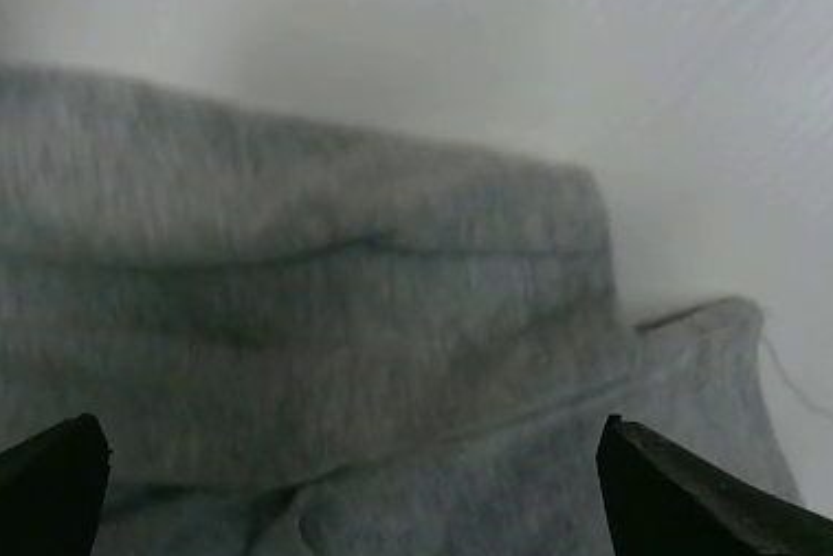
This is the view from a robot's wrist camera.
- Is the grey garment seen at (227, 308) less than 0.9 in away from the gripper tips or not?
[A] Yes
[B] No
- [B] No
